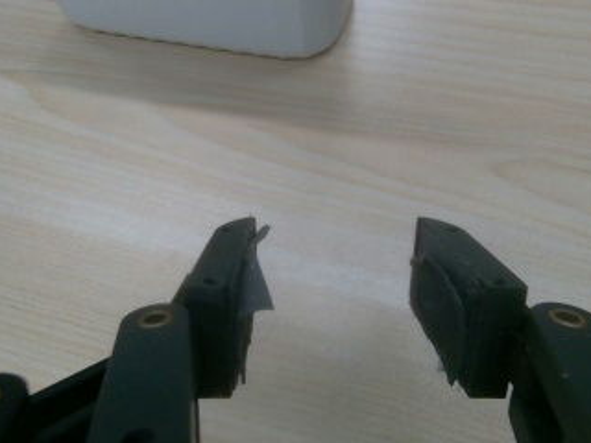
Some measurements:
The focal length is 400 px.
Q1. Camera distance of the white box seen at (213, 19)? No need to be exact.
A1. About 179 millimeters.

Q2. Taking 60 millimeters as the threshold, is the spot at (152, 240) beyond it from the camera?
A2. Yes.

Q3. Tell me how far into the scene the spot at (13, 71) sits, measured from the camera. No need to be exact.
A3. About 200 millimeters.

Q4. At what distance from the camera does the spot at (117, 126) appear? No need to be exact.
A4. About 179 millimeters.

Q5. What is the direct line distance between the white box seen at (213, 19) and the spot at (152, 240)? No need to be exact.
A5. About 102 millimeters.

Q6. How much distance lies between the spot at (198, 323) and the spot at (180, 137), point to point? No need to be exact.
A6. About 121 millimeters.

